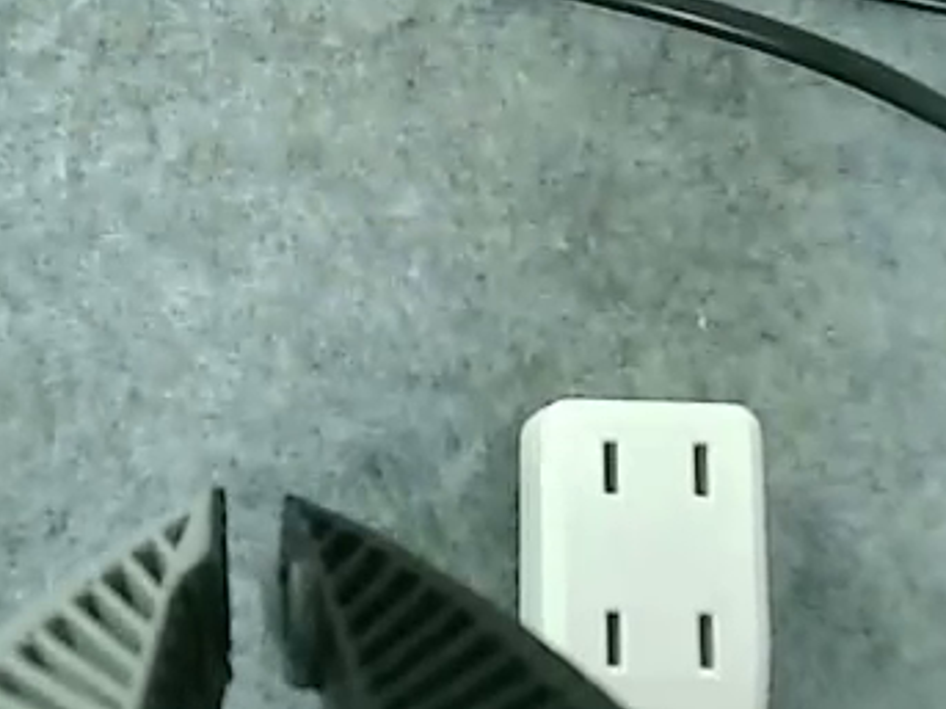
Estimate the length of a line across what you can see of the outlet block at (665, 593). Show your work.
Actual size ~ 3.2 cm
Opposite edges: (519, 593), (768, 593)
Size in pixels = 768 - 519 = 249 px
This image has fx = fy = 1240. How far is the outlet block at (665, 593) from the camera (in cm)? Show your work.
Distance = focal length * actual size / size in pixels = 1240 * 3.2 / 249 = 15.9 cm
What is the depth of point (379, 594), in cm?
11.3
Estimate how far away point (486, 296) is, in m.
0.196
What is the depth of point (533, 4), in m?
0.213
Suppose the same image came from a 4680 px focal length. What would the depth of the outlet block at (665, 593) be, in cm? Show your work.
Distance = focal length * actual size / size in pixels = 4680 * 3.2 / 249 = 60.1 cm
